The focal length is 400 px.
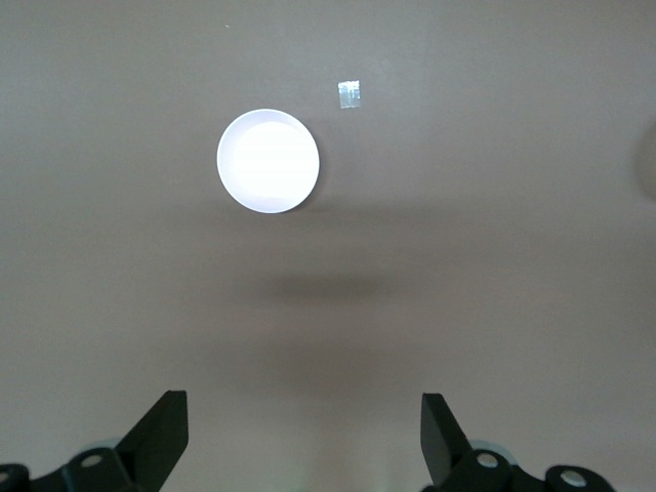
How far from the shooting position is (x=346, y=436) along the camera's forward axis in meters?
0.599

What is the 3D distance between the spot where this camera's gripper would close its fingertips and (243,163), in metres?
0.383

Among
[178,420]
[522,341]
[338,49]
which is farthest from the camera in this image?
[522,341]

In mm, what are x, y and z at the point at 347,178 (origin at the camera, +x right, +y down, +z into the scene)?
(21, -90, 503)

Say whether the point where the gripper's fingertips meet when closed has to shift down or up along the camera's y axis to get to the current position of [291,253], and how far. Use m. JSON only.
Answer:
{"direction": "up", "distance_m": 0.058}

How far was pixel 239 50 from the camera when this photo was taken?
463 mm

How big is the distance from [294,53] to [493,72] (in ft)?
0.766

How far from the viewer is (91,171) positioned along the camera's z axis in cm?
50.7

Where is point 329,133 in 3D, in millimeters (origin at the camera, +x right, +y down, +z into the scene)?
(-2, -143, 487)

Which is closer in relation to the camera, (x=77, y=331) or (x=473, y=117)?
(x=473, y=117)

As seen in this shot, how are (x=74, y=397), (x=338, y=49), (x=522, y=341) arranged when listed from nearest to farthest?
(x=338, y=49) < (x=522, y=341) < (x=74, y=397)

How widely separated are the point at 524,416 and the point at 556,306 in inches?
6.85

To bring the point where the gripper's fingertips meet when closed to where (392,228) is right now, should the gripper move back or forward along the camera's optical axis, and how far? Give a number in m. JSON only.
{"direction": "forward", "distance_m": 0.355}

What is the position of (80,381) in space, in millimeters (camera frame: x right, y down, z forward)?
(-375, 197, 589)

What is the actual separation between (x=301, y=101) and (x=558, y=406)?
556mm

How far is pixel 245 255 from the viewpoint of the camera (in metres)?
0.533

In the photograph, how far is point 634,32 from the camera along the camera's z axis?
0.446m

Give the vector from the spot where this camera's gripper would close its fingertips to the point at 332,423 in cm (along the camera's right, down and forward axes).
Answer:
(1.2, 19.7, 42.8)

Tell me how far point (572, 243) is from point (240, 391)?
1.651ft

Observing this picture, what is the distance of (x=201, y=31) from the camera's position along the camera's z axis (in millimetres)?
458

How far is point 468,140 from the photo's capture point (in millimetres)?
485

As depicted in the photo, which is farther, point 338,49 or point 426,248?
point 426,248

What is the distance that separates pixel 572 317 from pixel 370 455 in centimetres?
35.8

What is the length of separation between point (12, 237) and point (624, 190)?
2.644ft

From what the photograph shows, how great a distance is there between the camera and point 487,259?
0.526 meters

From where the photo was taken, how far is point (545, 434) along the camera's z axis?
1.933 feet

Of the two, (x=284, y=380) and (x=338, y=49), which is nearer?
(x=338, y=49)
